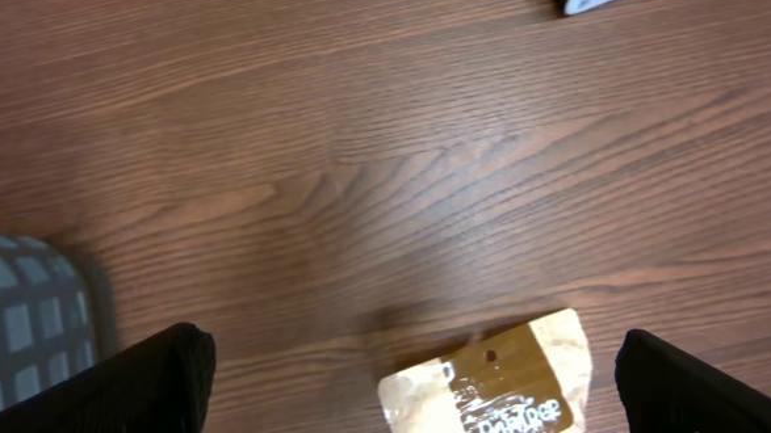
Question: Operator question: how far should I jog the arm left/right and up/down to center on the packet? Use cm.
Answer: Right: 6.1 centimetres, down: 15.6 centimetres.

Question: Please tell me the depth of the packet as seen from the camera. Use cm.
Answer: ~27.2 centimetres.

